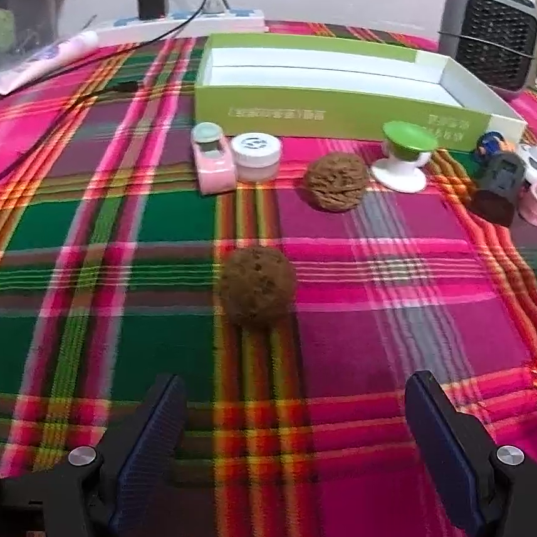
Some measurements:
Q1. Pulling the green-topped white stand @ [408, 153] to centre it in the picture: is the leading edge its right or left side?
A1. left

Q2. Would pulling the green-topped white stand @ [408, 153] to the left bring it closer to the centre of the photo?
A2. yes

